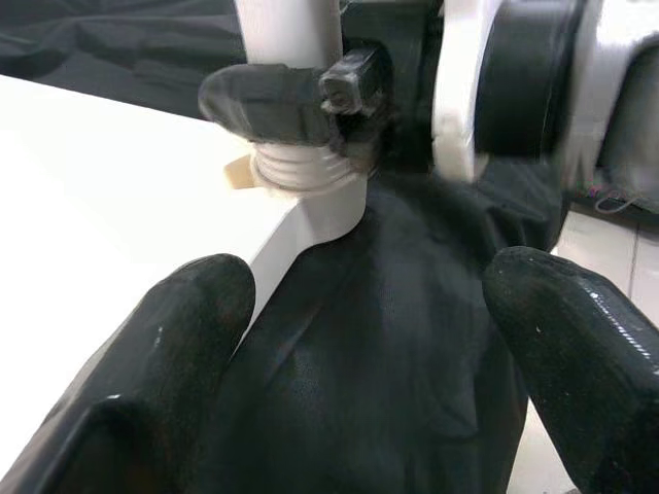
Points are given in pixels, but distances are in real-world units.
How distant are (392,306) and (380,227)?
1.73 inches

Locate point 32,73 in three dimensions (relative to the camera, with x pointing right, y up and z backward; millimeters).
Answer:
(-210, 119, -294)

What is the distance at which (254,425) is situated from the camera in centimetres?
14.7

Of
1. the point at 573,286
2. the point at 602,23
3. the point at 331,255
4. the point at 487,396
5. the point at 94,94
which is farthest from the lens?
the point at 94,94

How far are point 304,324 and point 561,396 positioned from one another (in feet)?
0.37

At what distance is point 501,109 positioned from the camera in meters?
0.11

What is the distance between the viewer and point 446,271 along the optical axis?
18.6 centimetres

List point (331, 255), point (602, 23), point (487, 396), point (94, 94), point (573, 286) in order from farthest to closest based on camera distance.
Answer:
point (94, 94)
point (331, 255)
point (487, 396)
point (602, 23)
point (573, 286)

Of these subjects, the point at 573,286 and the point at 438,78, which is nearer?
the point at 573,286

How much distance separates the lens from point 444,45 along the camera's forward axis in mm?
106

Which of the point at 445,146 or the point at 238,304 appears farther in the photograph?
the point at 445,146

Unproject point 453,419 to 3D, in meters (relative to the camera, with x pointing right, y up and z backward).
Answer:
(0.041, -0.060, -0.145)

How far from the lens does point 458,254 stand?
0.19m

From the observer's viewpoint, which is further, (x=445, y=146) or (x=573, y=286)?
(x=445, y=146)

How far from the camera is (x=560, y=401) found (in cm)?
7.2

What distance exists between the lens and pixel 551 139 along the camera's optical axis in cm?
11.4

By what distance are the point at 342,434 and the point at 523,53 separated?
0.413 feet

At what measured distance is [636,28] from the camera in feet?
0.31

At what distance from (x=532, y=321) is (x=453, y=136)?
0.06 metres

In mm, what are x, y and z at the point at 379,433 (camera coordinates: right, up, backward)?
(15, -64, -142)

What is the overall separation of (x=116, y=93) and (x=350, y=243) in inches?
7.74

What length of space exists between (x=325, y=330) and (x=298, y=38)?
107 mm

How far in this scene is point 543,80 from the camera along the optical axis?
104 mm
